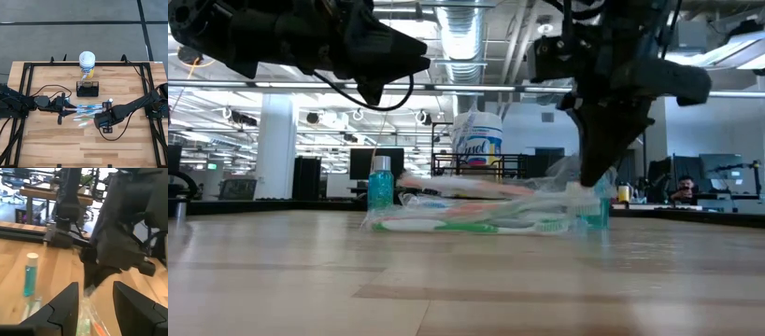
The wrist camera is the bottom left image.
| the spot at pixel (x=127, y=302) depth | 8.1 cm |
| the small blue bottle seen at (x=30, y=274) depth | 34.1 cm |
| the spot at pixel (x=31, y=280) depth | 34.6 cm |
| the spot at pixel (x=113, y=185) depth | 25.3 cm |
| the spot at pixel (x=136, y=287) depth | 45.0 cm |
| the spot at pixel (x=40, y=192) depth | 170.7 cm |
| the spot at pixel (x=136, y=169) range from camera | 22.4 cm |
